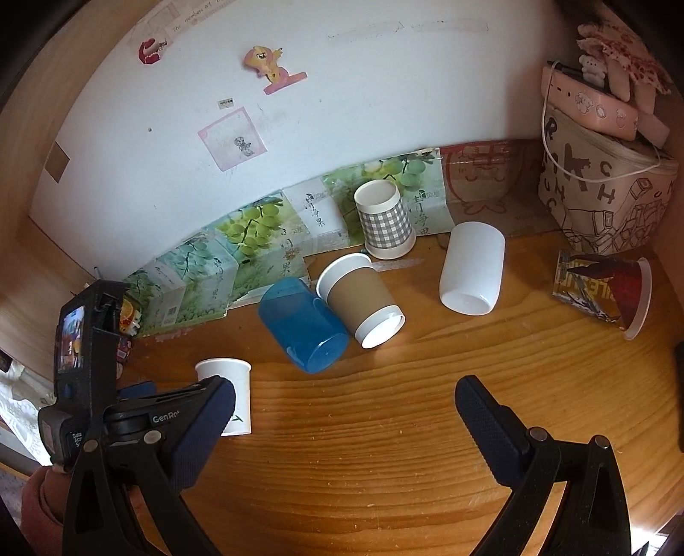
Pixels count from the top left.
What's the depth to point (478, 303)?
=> around 23.3 centimetres
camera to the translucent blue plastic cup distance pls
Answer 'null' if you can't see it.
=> around 26.6 centimetres
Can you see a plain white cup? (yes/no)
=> yes
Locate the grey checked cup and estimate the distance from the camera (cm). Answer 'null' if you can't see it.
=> (384, 220), 29.0 centimetres
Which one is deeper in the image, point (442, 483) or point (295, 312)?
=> point (295, 312)
